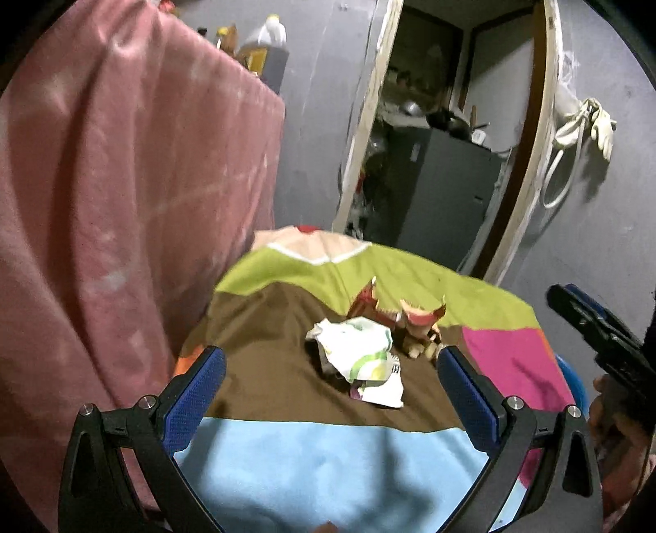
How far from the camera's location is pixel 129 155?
7.7 centimetres

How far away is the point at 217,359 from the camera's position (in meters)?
0.101

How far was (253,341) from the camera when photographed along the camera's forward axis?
188 mm

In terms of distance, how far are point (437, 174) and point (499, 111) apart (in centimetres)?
74.2

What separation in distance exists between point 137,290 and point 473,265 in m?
1.314

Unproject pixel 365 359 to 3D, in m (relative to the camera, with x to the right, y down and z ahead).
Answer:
(0.024, 0.055, 0.158)

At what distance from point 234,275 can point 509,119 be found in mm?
1587

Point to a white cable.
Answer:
(579, 140)

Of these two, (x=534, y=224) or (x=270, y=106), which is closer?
(x=270, y=106)

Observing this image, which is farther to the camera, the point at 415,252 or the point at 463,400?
the point at 415,252

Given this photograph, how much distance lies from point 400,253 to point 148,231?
1.282 ft

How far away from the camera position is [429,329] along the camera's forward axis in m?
0.210

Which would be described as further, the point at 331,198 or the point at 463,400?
the point at 331,198

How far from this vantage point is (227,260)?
1.103ft

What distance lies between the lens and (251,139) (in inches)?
11.82

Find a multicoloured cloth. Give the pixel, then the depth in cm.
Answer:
(286, 460), 11.8 cm

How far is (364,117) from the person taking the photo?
1.992ft

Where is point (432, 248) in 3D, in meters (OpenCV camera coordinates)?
(0.540, -0.143, 1.238)

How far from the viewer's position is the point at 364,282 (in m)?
0.324
